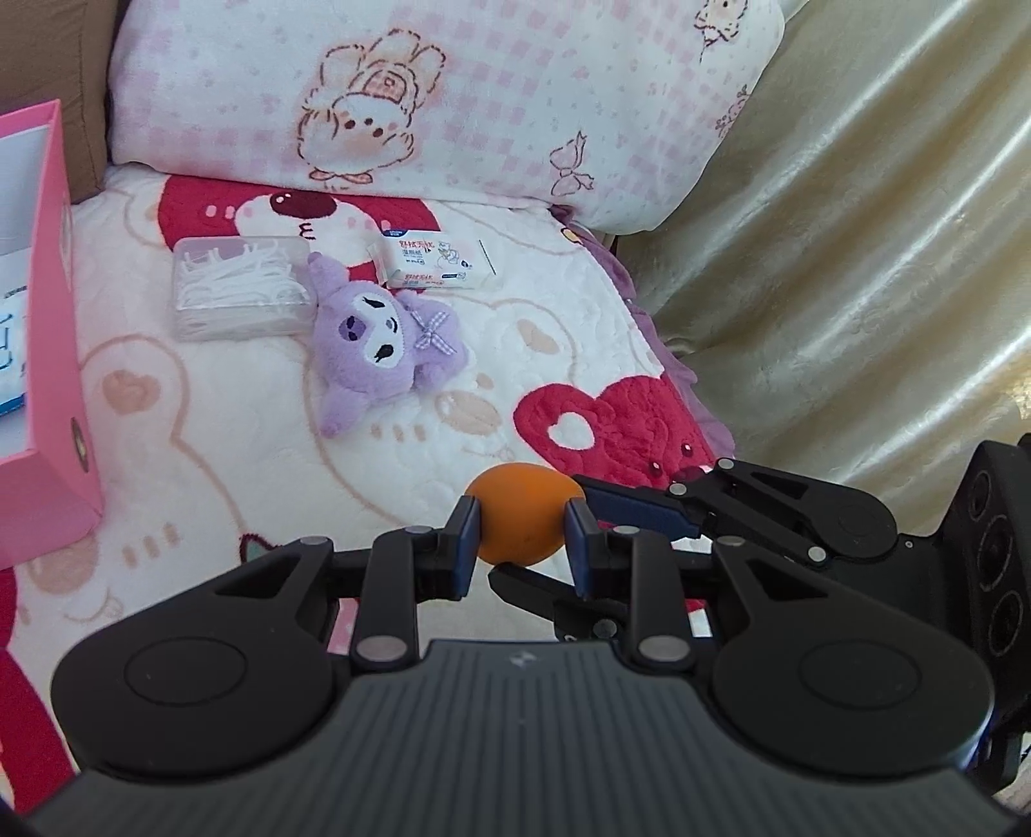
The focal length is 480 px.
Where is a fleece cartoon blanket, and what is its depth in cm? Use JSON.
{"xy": [216, 463], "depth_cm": 21.3}
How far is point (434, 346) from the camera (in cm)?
28.5
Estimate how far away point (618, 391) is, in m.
0.39
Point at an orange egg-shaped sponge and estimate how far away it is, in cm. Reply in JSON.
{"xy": [524, 498], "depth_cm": 14.8}
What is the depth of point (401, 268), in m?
0.32
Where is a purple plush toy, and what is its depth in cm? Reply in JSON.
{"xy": [377, 344], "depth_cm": 26.0}
